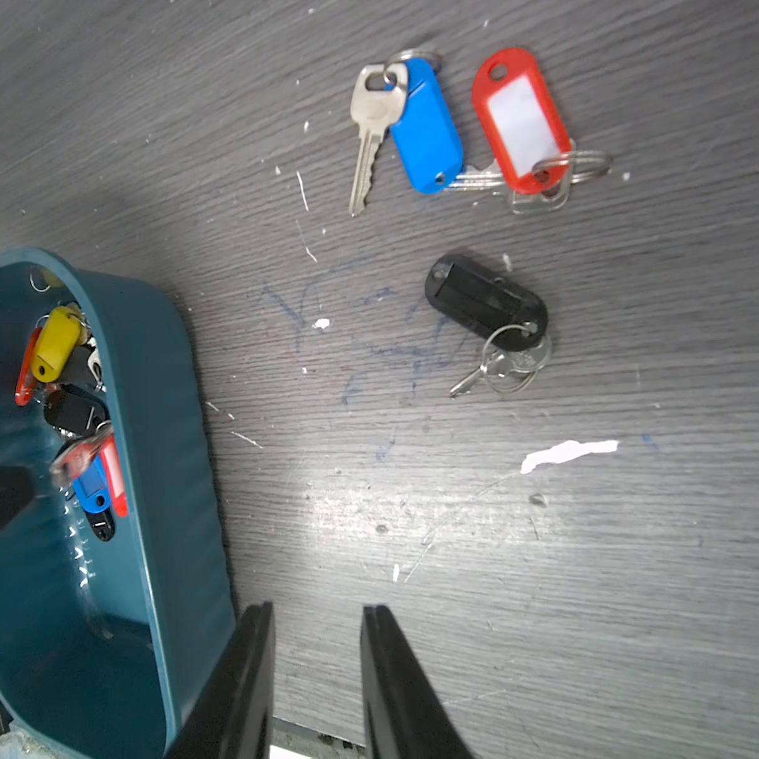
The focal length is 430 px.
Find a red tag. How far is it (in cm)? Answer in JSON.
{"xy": [518, 114], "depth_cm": 14.9}
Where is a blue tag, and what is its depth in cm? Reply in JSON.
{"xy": [425, 130], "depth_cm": 16.2}
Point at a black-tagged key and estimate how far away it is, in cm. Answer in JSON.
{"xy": [475, 296], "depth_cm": 16.7}
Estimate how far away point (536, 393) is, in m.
0.165
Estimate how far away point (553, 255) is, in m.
0.156
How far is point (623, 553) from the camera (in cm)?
16.0
